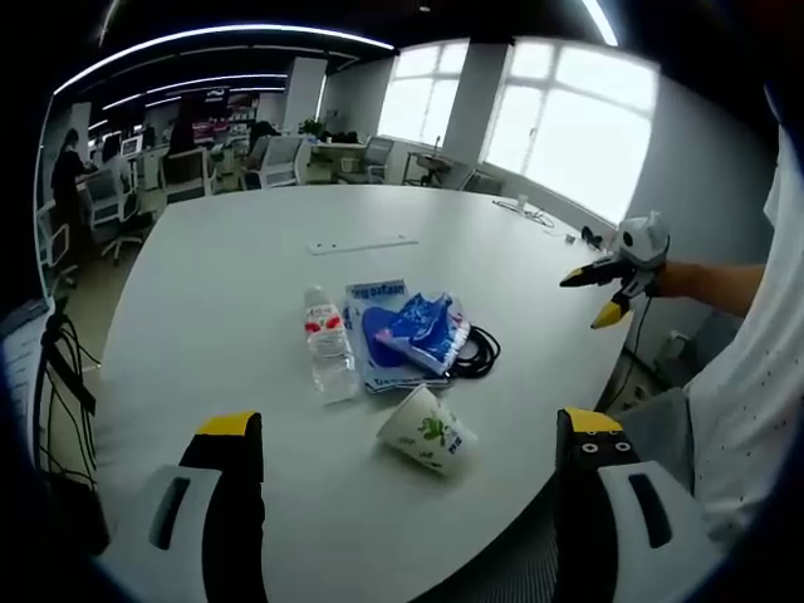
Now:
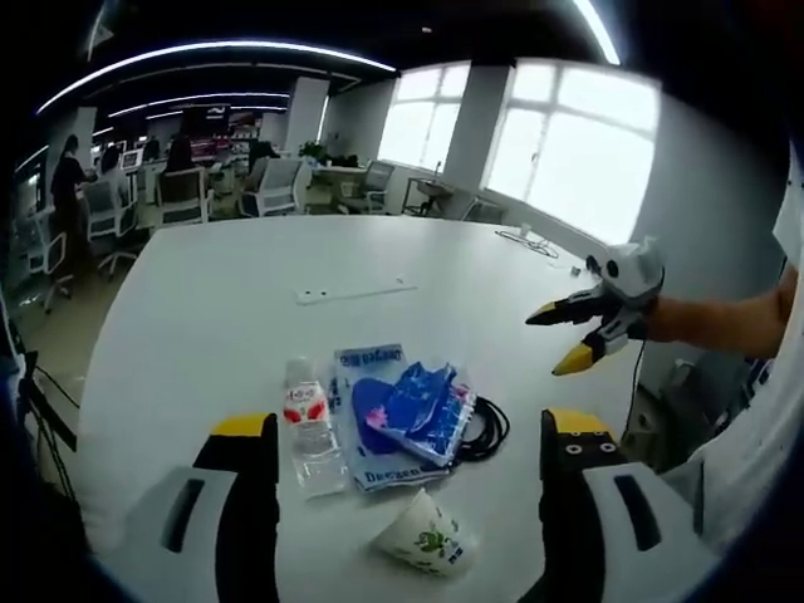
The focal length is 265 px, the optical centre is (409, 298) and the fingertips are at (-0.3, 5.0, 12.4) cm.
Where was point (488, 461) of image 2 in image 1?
[482, 379]
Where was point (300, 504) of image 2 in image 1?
[318, 409]
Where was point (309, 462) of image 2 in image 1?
[327, 370]
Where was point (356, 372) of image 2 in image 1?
[365, 302]
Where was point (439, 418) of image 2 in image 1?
[438, 335]
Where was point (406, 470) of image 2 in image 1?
[410, 378]
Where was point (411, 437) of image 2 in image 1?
[414, 344]
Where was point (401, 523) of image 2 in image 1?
[405, 409]
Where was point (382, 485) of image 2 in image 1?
[389, 387]
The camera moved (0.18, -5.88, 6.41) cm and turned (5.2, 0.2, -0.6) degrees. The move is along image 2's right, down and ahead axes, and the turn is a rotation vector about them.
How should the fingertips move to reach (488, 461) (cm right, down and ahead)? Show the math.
In image 1: (482, 379)
Lens distortion: too large to triangulate
Depth ≈ 27.9 cm
Right of the camera ≈ 9.9 cm
Down from the camera ≈ 20.6 cm
From the fingertips = (right, down, depth) - fingertips = (9.9, 20.6, 27.9) - (-0.3, 5.0, 12.4) = (10.2, 15.6, 15.5) cm
Between the fingers? no
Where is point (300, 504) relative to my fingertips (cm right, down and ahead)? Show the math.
In image 1: (318, 409)
Lens distortion: too large to triangulate
Depth ≈ 18.8 cm
Right of the camera ≈ -10.9 cm
Down from the camera ≈ 20.5 cm
From the fingertips = (right, down, depth) - fingertips = (-10.9, 20.5, 18.8) - (-0.3, 5.0, 12.4) = (-10.6, 15.5, 6.4) cm
Between the fingers? no
